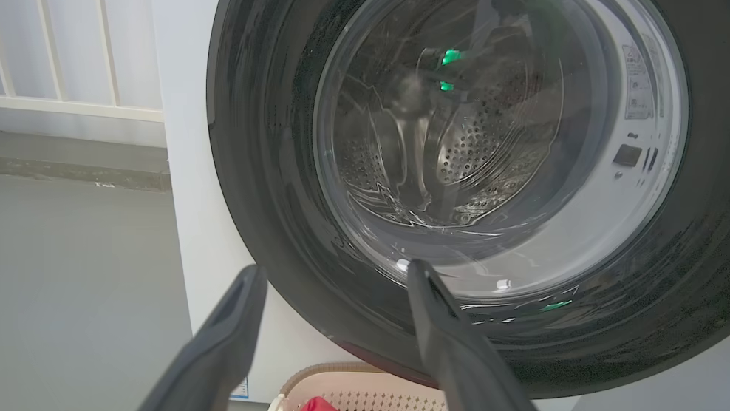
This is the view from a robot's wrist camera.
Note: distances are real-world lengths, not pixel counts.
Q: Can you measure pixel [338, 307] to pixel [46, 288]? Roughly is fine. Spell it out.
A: Five hundred ninety-six millimetres
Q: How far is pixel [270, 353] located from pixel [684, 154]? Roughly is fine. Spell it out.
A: Four hundred eighty-nine millimetres
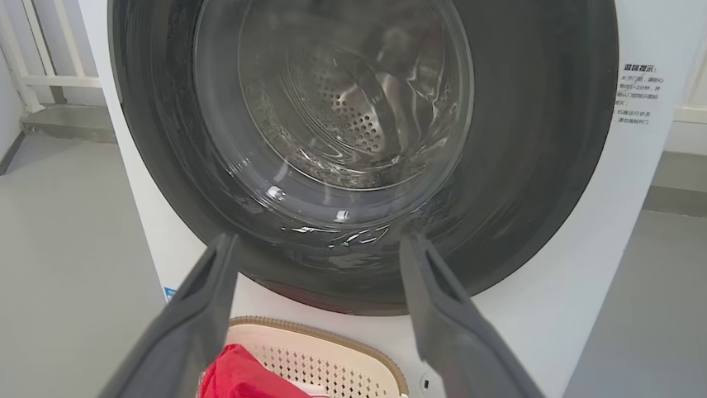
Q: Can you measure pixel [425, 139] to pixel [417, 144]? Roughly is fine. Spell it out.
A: Ten millimetres
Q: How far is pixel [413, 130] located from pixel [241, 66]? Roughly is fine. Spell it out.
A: One hundred ninety millimetres
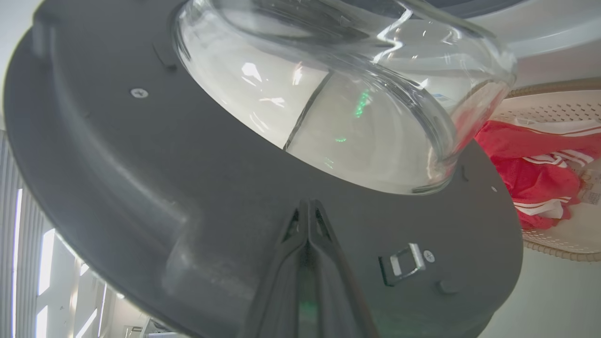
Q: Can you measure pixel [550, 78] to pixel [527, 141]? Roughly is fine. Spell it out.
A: Ninety-seven millimetres
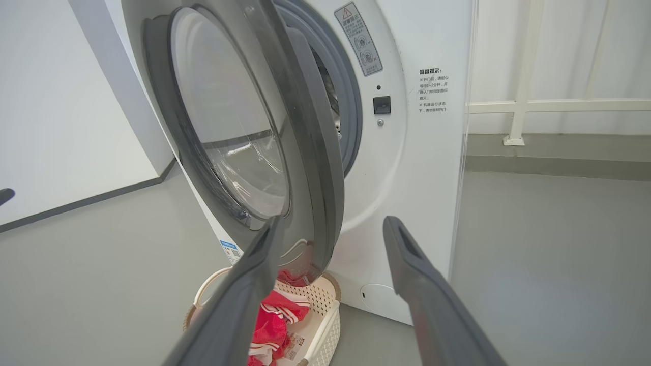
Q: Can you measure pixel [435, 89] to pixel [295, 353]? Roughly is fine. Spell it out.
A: Five hundred thirty-four millimetres
